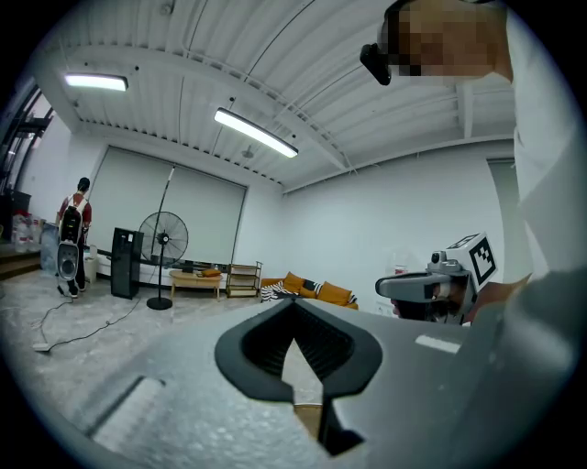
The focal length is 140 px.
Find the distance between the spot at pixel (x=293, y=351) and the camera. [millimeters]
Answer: It's 1322 mm away.
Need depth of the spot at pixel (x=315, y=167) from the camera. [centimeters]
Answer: 268.2 cm, roughly.
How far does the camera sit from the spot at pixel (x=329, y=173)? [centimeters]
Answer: Maybe 270.0 cm.
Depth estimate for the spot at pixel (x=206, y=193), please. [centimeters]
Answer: Looks like 281.5 cm.
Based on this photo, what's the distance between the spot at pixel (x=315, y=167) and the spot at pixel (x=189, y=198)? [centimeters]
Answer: About 281.4 cm.
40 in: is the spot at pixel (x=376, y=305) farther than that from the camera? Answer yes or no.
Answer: yes
